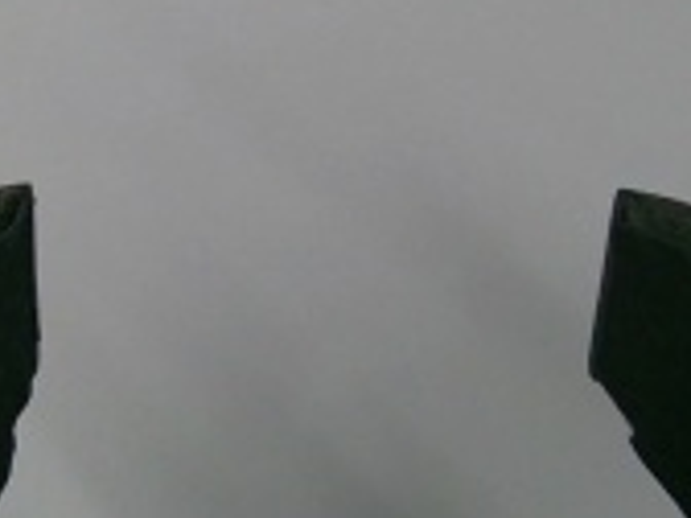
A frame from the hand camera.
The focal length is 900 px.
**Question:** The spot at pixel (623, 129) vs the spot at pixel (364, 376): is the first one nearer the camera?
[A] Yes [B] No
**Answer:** [B]

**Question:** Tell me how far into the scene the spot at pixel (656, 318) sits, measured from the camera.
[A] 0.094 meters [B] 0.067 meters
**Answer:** [A]

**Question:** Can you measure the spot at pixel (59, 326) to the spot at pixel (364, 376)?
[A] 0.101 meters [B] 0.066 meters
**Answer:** [B]

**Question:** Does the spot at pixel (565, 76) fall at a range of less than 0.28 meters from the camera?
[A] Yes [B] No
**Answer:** [A]

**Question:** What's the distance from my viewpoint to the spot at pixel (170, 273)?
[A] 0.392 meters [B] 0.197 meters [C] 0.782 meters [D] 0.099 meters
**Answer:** [B]

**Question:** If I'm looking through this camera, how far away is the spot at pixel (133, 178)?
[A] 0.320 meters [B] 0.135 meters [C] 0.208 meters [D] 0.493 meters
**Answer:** [C]

